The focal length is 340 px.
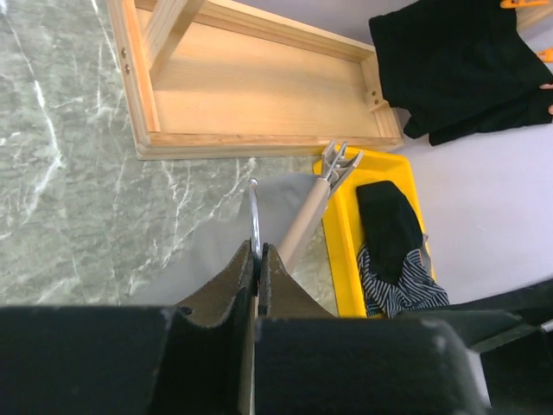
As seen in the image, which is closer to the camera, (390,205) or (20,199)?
(20,199)

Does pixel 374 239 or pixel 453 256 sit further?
pixel 453 256

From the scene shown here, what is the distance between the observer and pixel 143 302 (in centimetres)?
39.2

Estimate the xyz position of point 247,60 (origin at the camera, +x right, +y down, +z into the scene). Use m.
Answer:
(-0.047, -0.254, 0.575)

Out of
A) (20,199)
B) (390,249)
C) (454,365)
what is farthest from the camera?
(390,249)

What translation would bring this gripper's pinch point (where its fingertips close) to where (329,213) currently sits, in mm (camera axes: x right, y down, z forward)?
(99, -12, 429)

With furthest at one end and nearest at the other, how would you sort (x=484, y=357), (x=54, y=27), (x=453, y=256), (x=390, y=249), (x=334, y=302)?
(x=453, y=256), (x=390, y=249), (x=334, y=302), (x=54, y=27), (x=484, y=357)

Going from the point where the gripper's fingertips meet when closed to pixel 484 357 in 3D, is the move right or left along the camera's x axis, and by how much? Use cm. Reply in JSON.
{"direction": "right", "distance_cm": 15.1}

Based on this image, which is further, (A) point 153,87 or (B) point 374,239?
(B) point 374,239

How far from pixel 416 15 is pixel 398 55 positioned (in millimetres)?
71

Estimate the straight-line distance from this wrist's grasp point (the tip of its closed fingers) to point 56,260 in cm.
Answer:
30.1

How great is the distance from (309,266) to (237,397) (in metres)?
0.496

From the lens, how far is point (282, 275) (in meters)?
0.103

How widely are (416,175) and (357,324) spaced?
0.817 m

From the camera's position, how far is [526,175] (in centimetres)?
62.3

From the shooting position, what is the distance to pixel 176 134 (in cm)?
40.9

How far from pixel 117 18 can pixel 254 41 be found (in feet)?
0.797

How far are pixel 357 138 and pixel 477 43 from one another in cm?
24.3

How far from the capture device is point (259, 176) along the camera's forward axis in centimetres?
54.0

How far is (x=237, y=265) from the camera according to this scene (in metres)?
0.112

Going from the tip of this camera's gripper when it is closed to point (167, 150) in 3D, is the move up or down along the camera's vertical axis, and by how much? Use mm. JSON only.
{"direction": "up", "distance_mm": 91}

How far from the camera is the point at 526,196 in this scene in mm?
628

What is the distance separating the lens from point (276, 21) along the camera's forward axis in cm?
57.6

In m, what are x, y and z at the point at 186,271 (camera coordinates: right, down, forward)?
(-0.112, 0.078, 0.425)

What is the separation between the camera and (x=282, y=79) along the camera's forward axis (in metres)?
0.617

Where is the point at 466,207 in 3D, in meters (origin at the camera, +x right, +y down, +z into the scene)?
(0.403, -0.004, 0.709)

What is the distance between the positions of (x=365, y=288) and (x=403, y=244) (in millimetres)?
107
